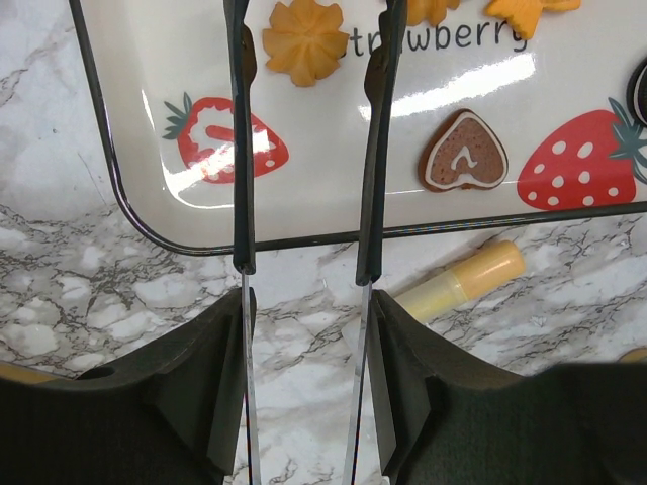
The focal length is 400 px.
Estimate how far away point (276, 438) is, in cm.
28.1
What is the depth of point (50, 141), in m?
0.217
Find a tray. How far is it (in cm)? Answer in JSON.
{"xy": [154, 53], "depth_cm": 20.4}
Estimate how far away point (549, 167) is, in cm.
23.3
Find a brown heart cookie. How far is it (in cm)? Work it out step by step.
Pixel: (463, 157)
Edges: (434, 191), (493, 133)
Size in pixels = √((493 − 434)² + (191 − 133)²) = 83 px
Actual size ≈ 4.4 cm
Distance = focal length × actual size / size in pixels = 400 × 4.4 / 83 = 21.2 cm
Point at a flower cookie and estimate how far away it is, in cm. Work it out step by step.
Pixel: (304, 42)
Edges: (263, 43), (347, 43)
Size in pixels = 347 − 263 = 84 px
Actual size ≈ 4.4 cm
Distance = focal length × actual size / size in pixels = 400 × 4.4 / 84 = 21.0 cm
